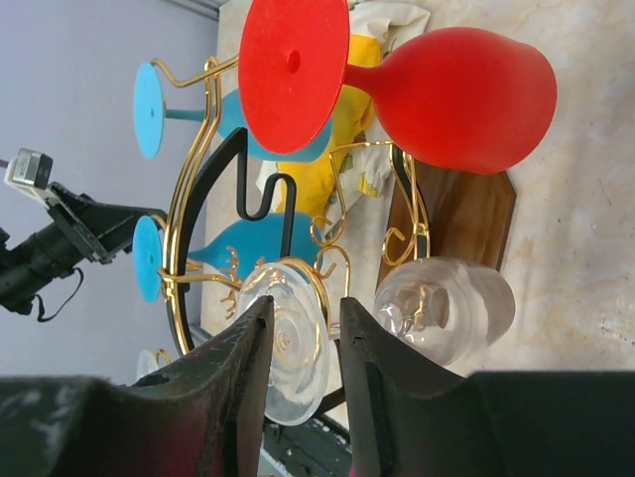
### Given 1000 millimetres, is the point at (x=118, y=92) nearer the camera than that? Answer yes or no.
yes

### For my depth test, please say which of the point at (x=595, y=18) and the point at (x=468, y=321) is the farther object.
point at (x=595, y=18)

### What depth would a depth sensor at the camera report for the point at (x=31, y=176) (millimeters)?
440

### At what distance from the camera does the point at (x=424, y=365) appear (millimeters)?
80

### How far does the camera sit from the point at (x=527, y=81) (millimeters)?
218

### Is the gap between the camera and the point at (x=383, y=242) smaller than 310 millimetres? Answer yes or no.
no

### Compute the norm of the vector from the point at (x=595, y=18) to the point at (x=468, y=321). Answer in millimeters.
280

